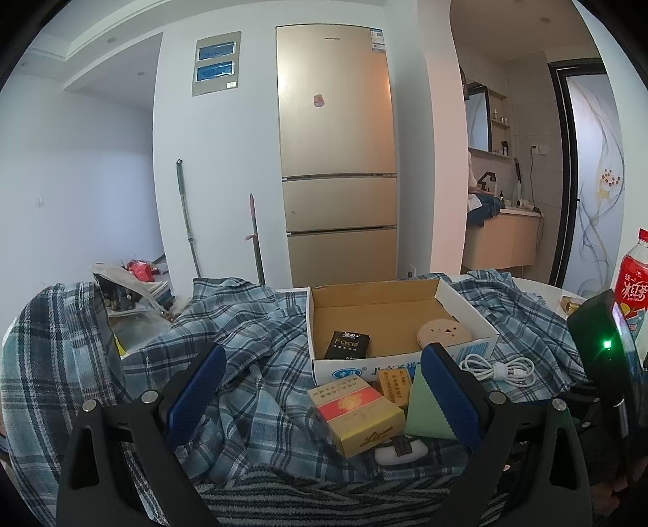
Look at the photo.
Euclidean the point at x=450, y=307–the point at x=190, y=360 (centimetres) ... 40
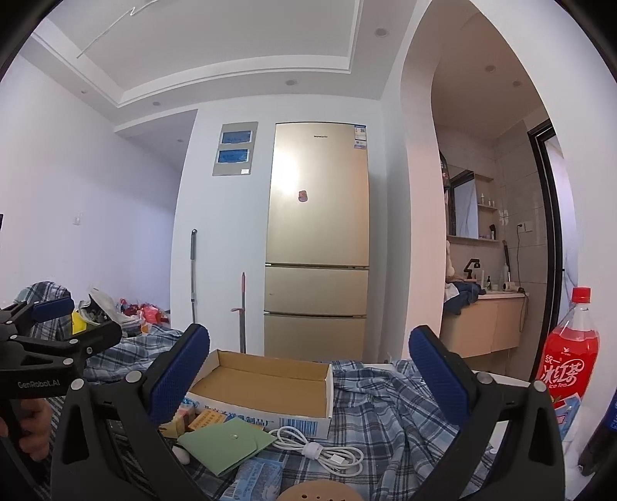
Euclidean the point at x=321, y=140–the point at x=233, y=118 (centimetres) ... 110
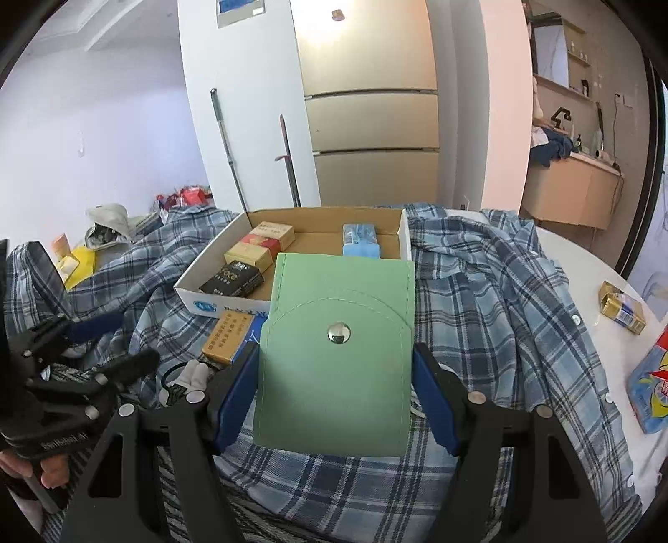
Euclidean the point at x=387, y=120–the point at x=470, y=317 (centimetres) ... 90
